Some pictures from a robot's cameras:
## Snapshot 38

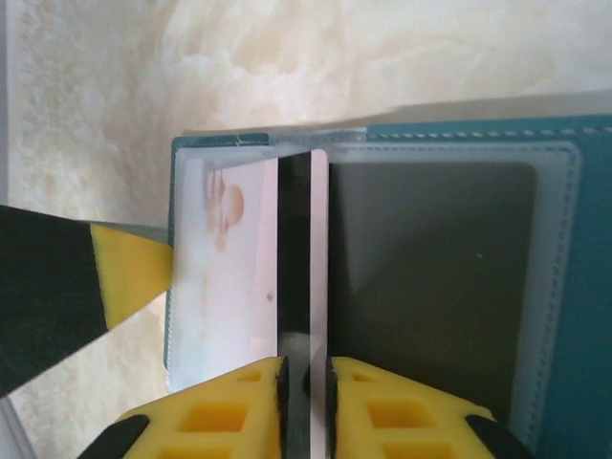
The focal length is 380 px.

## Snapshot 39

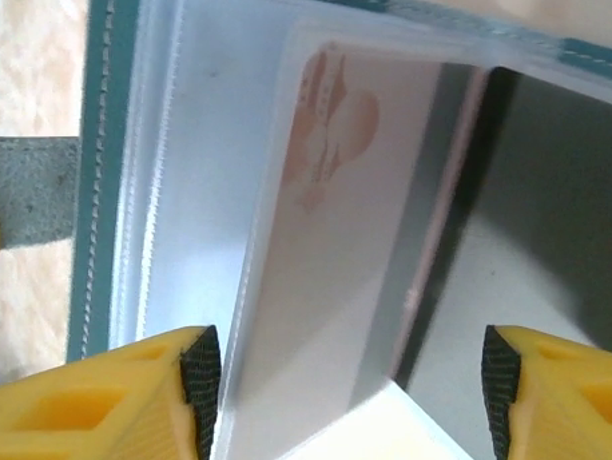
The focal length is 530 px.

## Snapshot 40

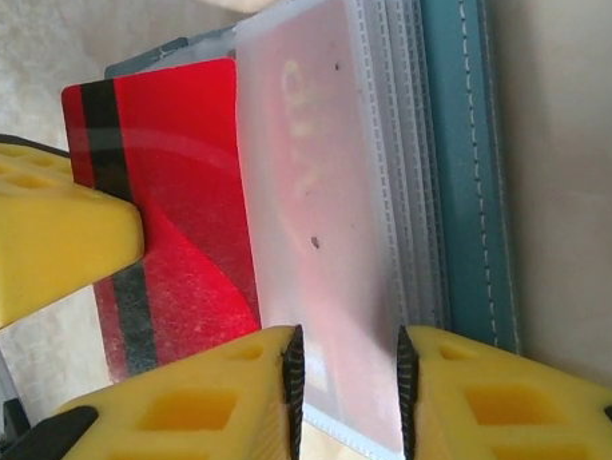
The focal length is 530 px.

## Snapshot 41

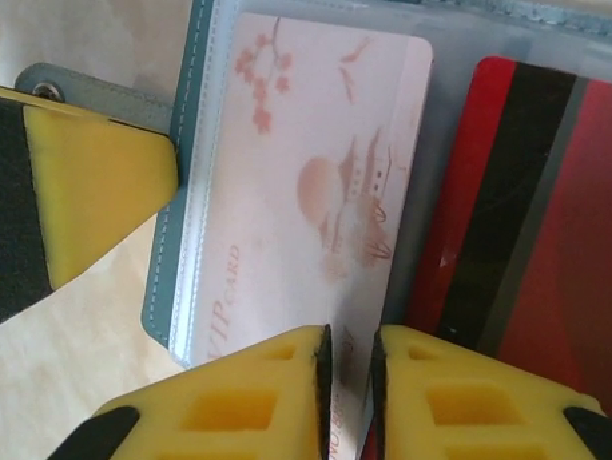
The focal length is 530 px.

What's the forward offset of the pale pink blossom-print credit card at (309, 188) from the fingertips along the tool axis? About 18 mm.
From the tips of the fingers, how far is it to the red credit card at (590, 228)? About 46 mm.
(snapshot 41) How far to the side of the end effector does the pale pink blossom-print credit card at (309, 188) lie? Left: 8 mm.
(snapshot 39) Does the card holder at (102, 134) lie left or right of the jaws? Left.
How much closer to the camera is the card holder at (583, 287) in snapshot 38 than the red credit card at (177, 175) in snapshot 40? 70 mm.
